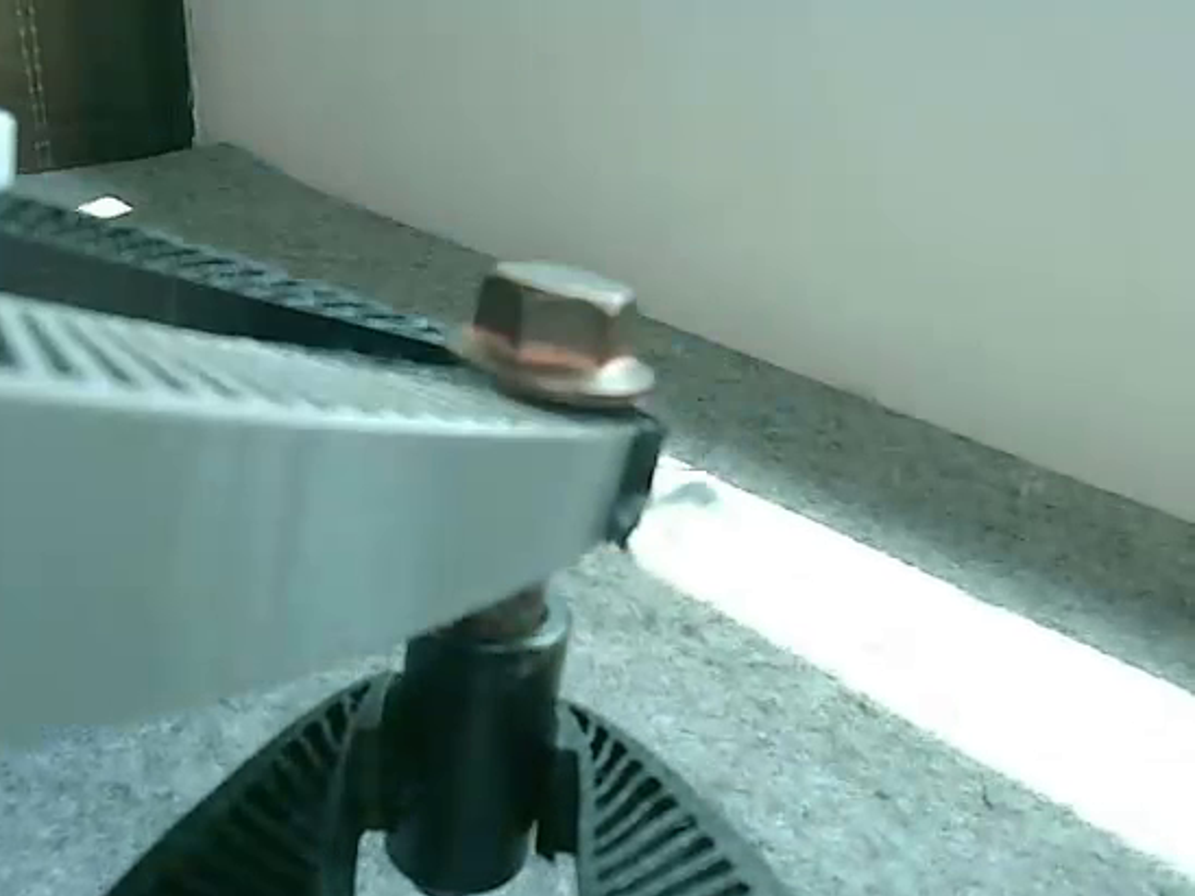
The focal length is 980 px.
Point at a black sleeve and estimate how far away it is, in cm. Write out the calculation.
Pixel: (465, 753)
Edge pixels: (381, 730), (552, 752)
Size in pixels = sqrt((552 - 381)^2 + (752 - 730)^2) = 172 px
True size: about 2.0 cm
Depth = focal length * true size / size in pixels = 980 * 2.0 / 172 = 11.4 cm
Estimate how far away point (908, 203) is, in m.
0.44
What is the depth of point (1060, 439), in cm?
43.9
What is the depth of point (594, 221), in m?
0.55
